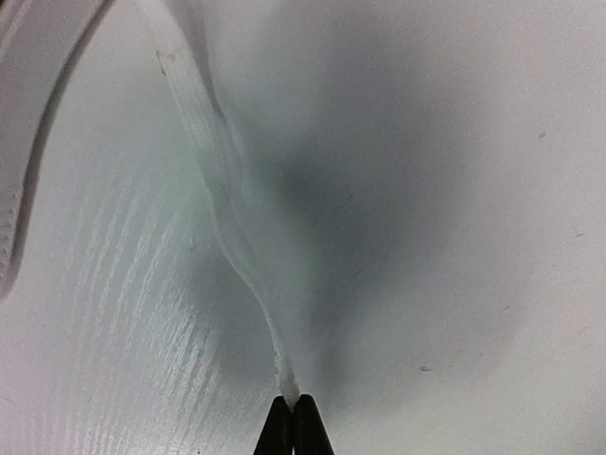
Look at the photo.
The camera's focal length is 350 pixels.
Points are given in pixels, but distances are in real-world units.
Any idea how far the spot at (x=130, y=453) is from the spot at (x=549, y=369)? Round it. 21cm
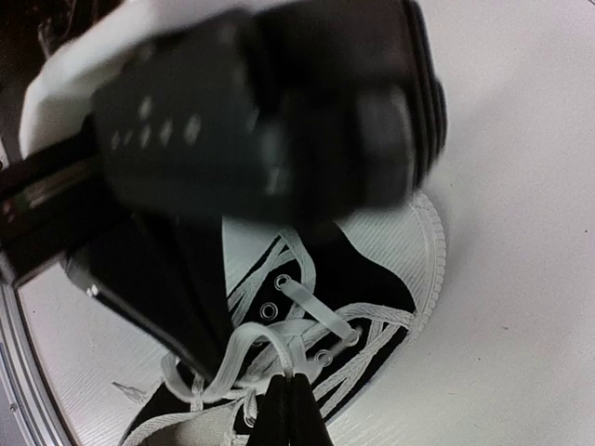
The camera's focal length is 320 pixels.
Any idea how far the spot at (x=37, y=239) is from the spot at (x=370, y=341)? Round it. 14cm
